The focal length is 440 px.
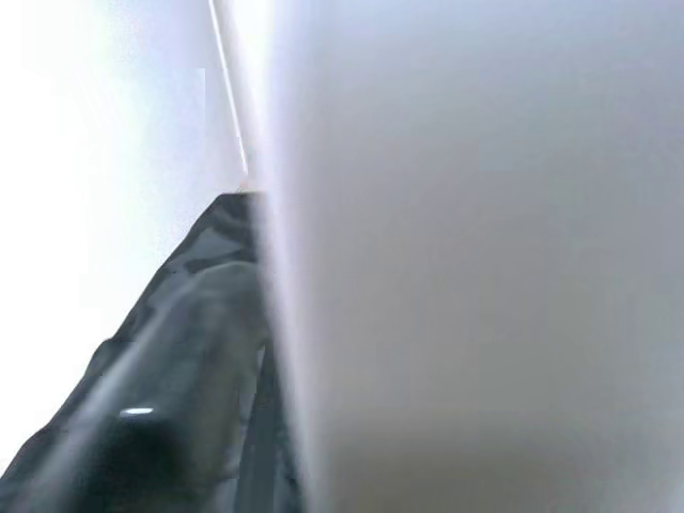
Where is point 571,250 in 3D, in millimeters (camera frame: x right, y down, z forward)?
(69, -1, 134)

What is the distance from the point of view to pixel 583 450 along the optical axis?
13.7 centimetres

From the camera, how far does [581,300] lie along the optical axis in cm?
13.4

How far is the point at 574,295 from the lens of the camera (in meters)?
0.134

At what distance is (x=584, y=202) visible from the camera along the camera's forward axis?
133mm

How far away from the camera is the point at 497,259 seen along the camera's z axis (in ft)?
0.443

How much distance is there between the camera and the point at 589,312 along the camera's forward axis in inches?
5.27

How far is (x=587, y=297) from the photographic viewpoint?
134 millimetres

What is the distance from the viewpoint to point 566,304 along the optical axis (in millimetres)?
134

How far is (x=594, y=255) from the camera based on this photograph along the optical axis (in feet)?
0.438
